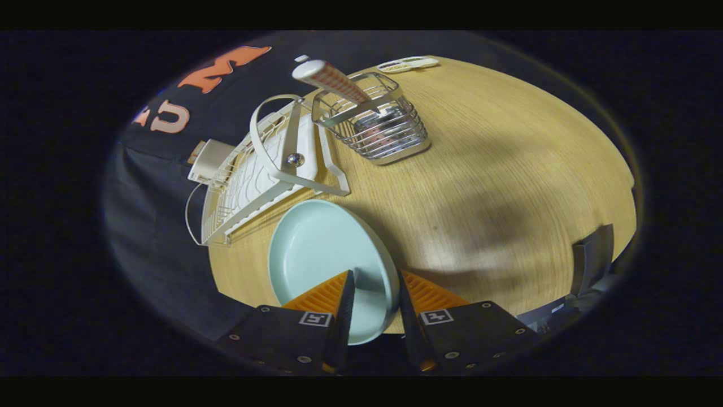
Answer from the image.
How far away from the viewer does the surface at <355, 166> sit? ~23.8 centimeters
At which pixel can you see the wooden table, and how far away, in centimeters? <496, 169>, 15.0 centimeters
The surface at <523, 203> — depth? ~13.1 centimeters
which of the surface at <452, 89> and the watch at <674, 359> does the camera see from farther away This photo doesn't show any watch.
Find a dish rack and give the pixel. <265, 164>
